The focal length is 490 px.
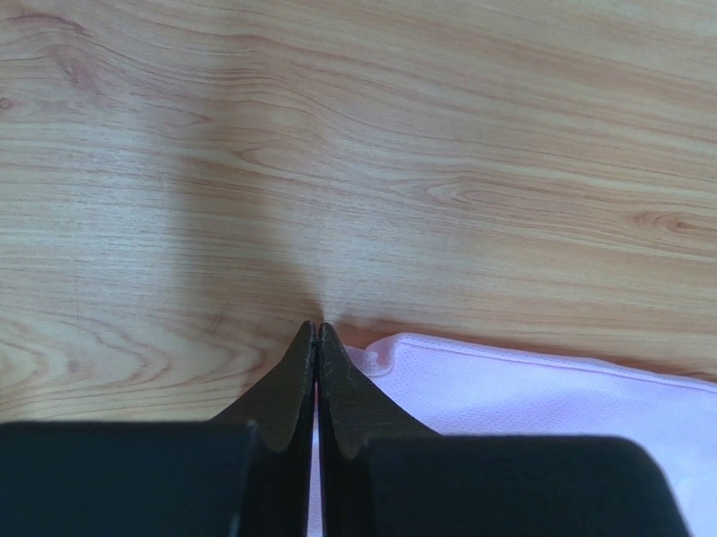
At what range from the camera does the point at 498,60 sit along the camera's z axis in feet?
0.438

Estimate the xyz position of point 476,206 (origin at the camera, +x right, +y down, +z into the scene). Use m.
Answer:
(0.035, -0.019, 0.150)

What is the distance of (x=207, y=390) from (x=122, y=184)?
70 mm

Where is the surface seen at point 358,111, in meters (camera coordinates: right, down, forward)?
(0.000, -0.042, 0.129)

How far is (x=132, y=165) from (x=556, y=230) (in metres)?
0.129

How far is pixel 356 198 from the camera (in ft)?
0.455

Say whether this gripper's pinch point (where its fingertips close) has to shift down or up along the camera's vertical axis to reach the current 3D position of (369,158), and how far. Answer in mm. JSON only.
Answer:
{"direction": "up", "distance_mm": 51}

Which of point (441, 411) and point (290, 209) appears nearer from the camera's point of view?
point (290, 209)

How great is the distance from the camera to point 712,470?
229mm

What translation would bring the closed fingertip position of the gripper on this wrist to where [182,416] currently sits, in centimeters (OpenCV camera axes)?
(-4.5, 2.8, 0.5)

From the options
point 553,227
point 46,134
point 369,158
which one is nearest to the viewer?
point 46,134

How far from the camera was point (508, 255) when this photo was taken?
0.160 metres

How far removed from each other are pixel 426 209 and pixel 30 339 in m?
0.121

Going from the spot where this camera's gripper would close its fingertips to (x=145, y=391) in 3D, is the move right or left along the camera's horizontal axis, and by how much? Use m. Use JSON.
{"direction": "left", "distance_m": 0.054}

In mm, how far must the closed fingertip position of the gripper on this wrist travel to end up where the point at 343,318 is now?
11

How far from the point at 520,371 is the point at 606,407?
0.047m

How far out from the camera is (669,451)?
21.6cm

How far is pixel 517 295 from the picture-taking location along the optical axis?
16.8 cm

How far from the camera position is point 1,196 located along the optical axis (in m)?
0.114

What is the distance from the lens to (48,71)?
0.106 m

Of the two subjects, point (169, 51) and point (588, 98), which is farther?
point (588, 98)

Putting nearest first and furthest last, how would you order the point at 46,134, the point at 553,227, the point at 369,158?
the point at 46,134 < the point at 369,158 < the point at 553,227

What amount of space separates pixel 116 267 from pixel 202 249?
0.078 ft

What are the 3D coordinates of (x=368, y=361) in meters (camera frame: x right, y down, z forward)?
(0.003, 0.030, 0.159)

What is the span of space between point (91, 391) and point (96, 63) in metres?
0.094

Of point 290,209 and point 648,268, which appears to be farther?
point 648,268

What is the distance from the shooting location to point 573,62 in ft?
0.457
